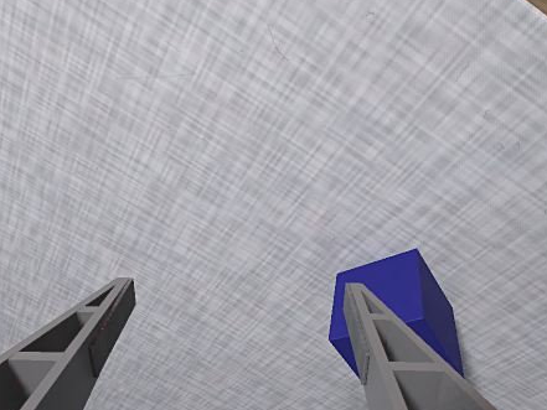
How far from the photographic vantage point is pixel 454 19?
196 mm

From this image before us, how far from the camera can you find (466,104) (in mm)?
216

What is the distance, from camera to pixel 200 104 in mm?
247

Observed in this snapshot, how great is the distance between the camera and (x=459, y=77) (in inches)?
8.26

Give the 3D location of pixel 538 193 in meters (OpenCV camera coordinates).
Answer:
(0.145, -0.006, 0.235)

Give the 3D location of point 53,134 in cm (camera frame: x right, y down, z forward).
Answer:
(-14.6, -4.7, 28.2)

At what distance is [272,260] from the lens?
12.03 inches

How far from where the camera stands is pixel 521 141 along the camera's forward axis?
221 millimetres

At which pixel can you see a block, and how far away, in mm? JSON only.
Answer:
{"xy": [406, 299], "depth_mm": 244}

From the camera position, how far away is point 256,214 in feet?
0.935

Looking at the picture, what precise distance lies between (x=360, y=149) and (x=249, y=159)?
6.6 cm

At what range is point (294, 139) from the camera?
24.7 centimetres
